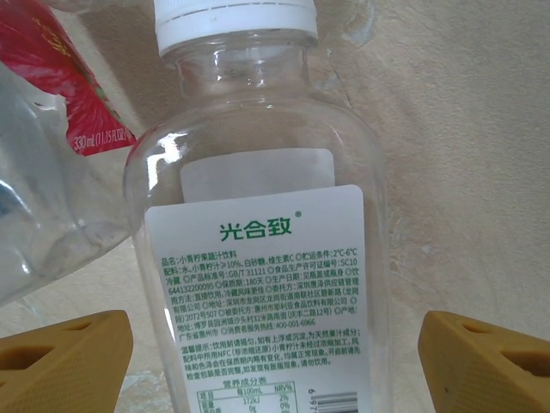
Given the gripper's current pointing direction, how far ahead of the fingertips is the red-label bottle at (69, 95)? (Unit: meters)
around 0.013m
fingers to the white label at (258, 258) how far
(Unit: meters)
around 0.023m
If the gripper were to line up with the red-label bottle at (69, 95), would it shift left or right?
left
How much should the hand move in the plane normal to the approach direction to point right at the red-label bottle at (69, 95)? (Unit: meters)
left by 0.049m, up by 0.060m
